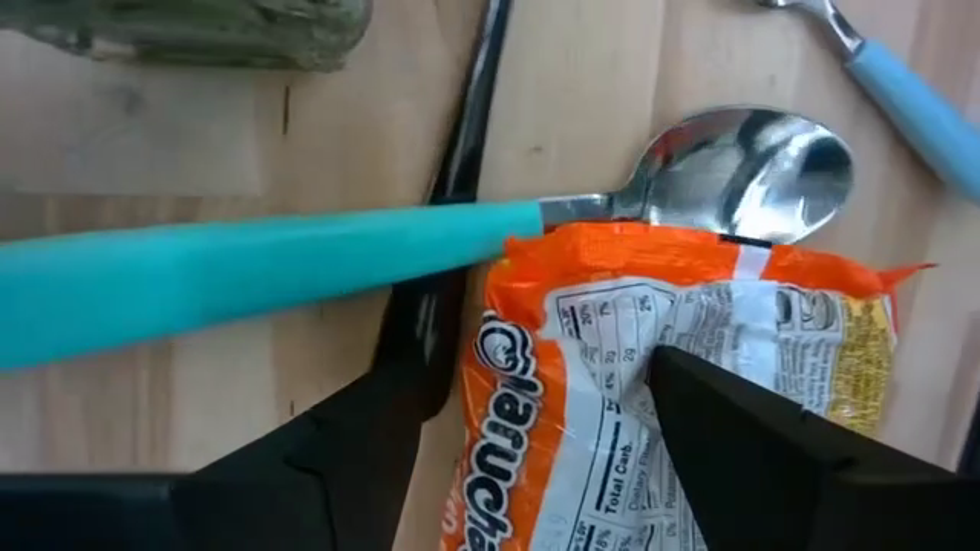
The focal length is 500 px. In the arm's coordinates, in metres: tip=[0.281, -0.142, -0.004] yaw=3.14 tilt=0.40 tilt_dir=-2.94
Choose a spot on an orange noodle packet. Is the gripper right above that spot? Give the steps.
Orange noodle packet: at (613, 421)
Where the gripper would land: (540, 366)
Offset right in the picture ≈ 0.006 m
Offset up in the picture ≈ -0.005 m
Picture right, in the arm's axes = (cos(yaw), sin(yaw)) = (cos(3.14), sin(3.14)) = (-1.000, 0.002)
Picture up, in the arm's axes = (-sin(yaw), cos(yaw)) = (-0.002, -1.000)
Move = offset right * picture right + offset up * picture up = 0.006 * (-1.000, 0.002) + (-0.005) * (-0.002, -1.000) = (-0.006, 0.005) m
Goal = tip + move = (0.281, -0.142) + (-0.006, 0.005) = (0.275, -0.137) m
Distance to move = sqrt((-0.006)^2 + 0.005^2) = 0.008 m
Lined up (within 0.02 m)? 0.008 < 0.02, so yes
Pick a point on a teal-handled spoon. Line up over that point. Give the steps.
Teal-handled spoon: at (276, 268)
Where the gripper would land: (540, 366)
Offset right in the picture ≈ -0.051 m
Offset up in the picture ≈ 0.028 m
Picture right, in the arm's axes = (cos(yaw), sin(yaw)) = (cos(3.14), sin(3.14)) = (-1.000, 0.002)
Picture up, in the arm's axes = (-sin(yaw), cos(yaw)) = (-0.002, -1.000)
Move = offset right * picture right + offset up * picture up = -0.051 * (-1.000, 0.002) + 0.028 * (-0.002, -1.000) = (0.051, -0.028) m
Goal = tip + move = (0.281, -0.142) + (0.051, -0.028) = (0.332, -0.170) m
Distance to move = sqrt(0.051^2 + (-0.028)^2) = 0.058 m
Lined up before moving (within 0.02 m)? 0.058 >= 0.02, so no
